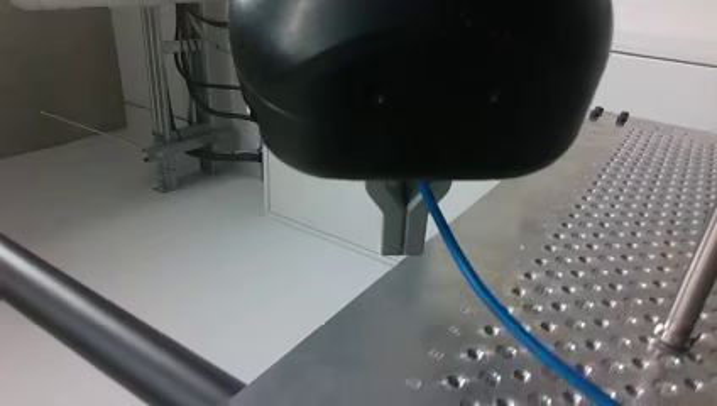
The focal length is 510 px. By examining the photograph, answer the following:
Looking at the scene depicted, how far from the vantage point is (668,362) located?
225 millimetres

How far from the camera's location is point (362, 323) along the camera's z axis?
0.230 metres

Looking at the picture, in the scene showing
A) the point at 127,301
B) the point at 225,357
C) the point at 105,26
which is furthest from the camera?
the point at 105,26

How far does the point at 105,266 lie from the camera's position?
4.653 ft

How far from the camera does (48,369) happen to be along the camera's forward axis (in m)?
1.064

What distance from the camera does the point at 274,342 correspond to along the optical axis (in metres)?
1.201

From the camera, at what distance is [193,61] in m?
1.824

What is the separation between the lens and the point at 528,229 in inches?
13.05

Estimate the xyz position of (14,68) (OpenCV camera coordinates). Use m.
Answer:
(-1.336, -0.575, 1.959)

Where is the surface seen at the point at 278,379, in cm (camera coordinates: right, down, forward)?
(-3.3, 6.1, 19.5)

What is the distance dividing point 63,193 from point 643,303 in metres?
1.940

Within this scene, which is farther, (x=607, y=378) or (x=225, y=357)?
(x=225, y=357)

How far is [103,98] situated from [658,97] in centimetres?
219.4

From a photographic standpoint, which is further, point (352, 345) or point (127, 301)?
point (127, 301)

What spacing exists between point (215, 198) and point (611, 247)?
5.517ft

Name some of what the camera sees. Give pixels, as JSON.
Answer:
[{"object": "cable", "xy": [482, 286]}]

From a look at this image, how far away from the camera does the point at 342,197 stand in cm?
155.0

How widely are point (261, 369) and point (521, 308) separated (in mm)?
964
